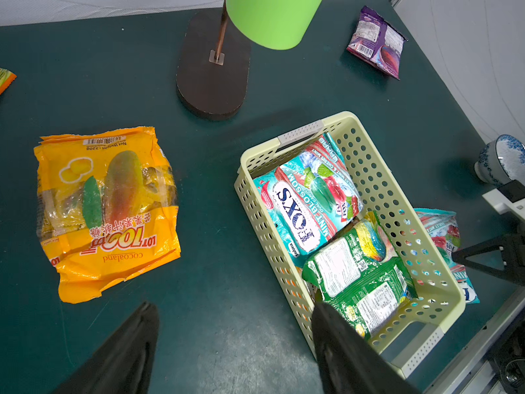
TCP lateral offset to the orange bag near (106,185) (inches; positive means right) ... -5.7
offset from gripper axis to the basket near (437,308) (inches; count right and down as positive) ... (10.6, 6.9)
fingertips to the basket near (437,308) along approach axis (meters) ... 0.133
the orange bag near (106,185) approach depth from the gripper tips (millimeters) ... 162
